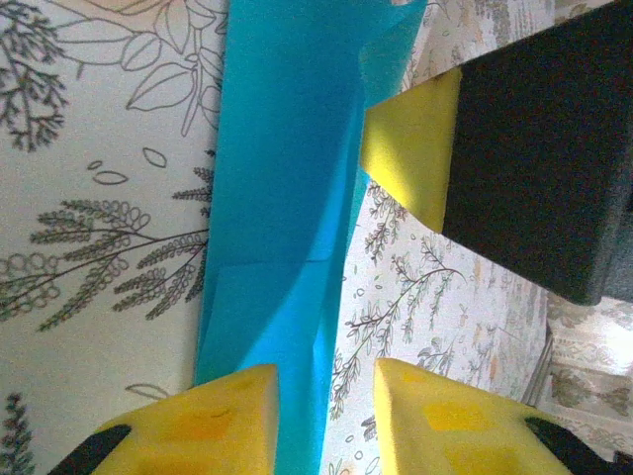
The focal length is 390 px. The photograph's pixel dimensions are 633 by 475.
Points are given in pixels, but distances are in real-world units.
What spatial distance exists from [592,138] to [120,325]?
0.095 meters

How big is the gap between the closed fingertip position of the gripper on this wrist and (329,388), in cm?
4.0

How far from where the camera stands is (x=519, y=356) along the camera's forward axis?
0.419 metres

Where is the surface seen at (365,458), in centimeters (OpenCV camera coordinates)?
(1.9, 9.0, 15.6)

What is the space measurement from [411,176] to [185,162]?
0.052 metres

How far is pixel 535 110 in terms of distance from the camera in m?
0.071

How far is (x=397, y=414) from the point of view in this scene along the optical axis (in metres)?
0.067

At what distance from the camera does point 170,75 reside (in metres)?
0.082

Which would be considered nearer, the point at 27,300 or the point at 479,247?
the point at 27,300

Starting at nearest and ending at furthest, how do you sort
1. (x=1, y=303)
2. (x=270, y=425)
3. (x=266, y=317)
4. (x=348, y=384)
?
(x=1, y=303) → (x=270, y=425) → (x=266, y=317) → (x=348, y=384)

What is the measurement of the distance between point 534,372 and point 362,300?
47.6cm

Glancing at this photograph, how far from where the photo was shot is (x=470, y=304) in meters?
0.261

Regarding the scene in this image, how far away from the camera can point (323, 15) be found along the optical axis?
0.375ft

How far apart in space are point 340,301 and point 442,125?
0.075 metres

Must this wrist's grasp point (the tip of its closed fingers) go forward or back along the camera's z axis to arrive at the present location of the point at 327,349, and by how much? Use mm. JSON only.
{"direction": "forward", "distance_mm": 32}

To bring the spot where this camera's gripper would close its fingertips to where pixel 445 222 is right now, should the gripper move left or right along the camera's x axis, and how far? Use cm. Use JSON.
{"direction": "right", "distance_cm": 2.6}

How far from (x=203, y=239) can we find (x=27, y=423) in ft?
0.150

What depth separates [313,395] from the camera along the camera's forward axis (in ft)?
0.400

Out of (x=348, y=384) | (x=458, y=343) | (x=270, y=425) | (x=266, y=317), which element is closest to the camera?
(x=270, y=425)

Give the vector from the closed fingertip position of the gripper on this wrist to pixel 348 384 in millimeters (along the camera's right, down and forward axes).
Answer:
(9, 20, 49)

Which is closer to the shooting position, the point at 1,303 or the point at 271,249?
the point at 1,303

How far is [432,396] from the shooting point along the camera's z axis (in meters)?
0.072

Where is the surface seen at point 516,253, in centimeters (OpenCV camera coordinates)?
(4.1, 0.3, 8.0)

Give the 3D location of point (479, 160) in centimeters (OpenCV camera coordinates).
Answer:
(3.3, -1.6, 7.9)

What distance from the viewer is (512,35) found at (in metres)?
0.332

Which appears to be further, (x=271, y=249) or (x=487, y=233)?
(x=271, y=249)

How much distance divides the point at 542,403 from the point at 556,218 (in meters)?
0.640
